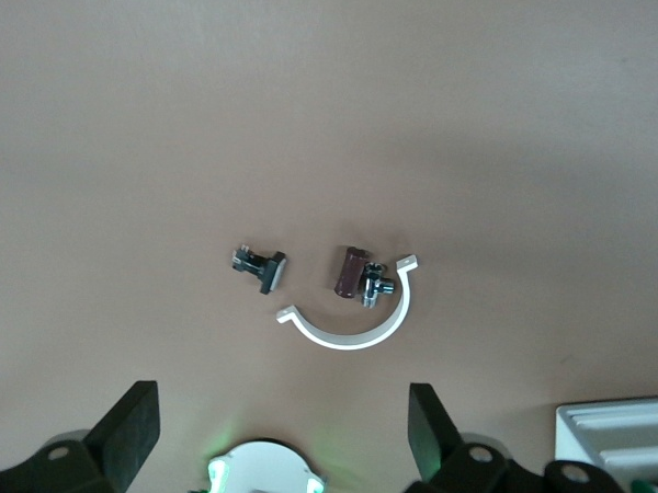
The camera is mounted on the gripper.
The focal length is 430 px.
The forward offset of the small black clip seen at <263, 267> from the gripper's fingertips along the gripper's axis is 38.0 cm.
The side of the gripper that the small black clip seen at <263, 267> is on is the left.
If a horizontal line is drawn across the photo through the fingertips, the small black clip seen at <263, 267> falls above it.
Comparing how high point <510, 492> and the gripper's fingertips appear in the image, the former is lower.
